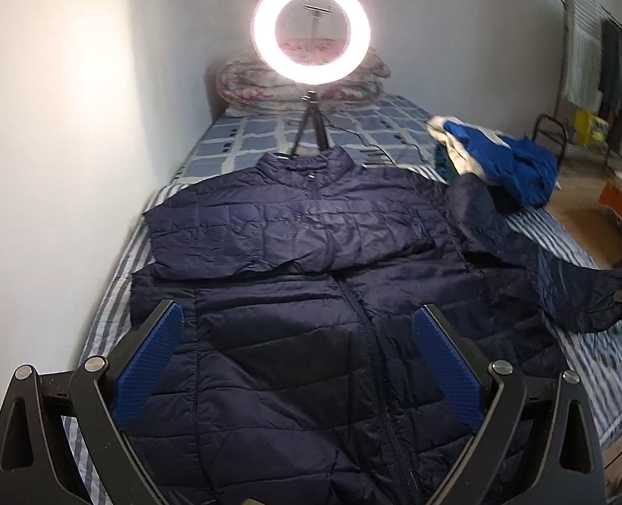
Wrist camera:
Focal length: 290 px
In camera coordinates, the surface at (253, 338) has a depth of 0.32 meters.
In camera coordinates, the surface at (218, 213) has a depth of 0.52 meters.
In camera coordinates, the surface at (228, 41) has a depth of 1.16 meters.
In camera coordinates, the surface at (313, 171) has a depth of 0.65 meters.
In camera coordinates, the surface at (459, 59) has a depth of 1.33 meters.
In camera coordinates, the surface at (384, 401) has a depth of 0.26 meters.
